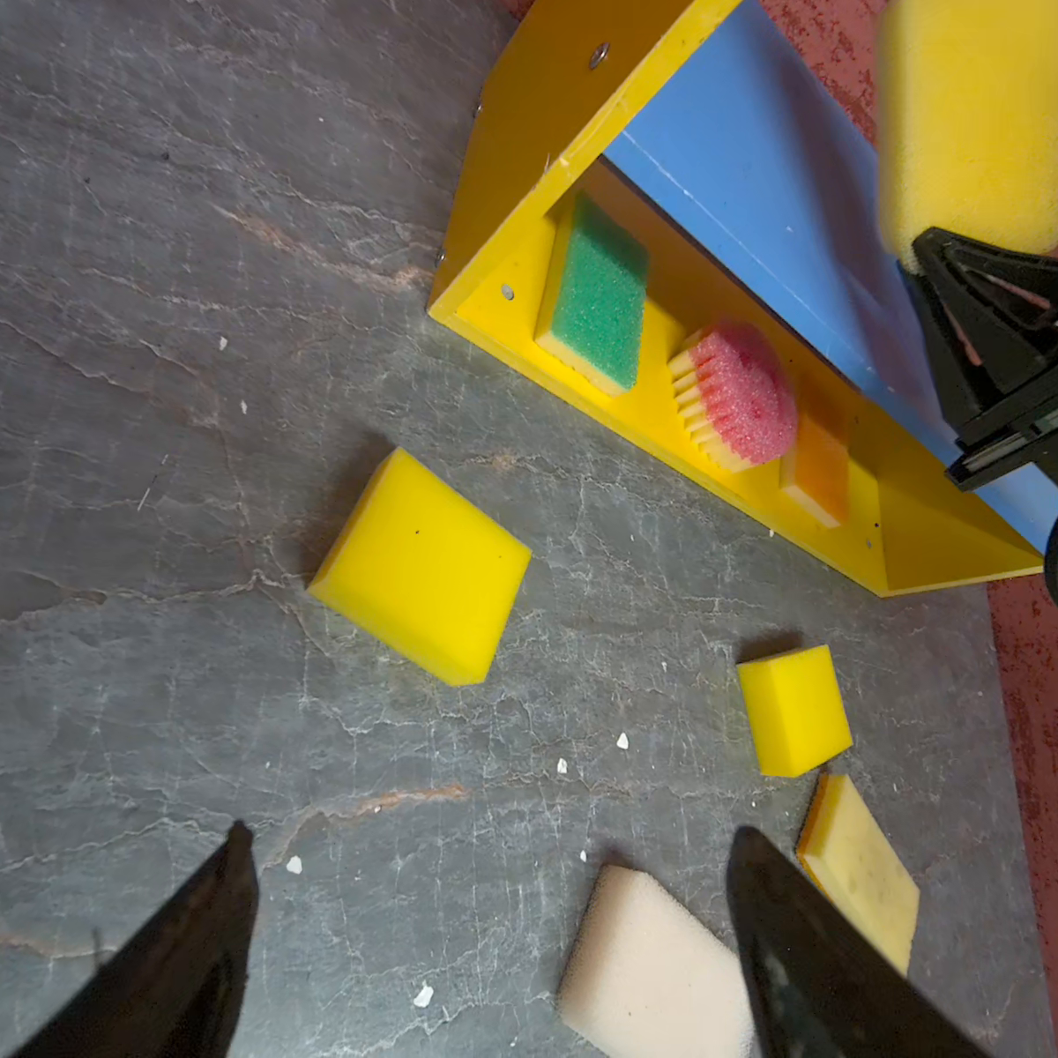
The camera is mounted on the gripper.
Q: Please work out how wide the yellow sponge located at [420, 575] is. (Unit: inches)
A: 3.4 in
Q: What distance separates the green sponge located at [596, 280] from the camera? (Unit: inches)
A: 15.2 in
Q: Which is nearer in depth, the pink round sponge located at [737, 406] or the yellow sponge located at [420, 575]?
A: The yellow sponge
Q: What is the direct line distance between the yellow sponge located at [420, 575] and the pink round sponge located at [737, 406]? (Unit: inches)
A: 10.6 in
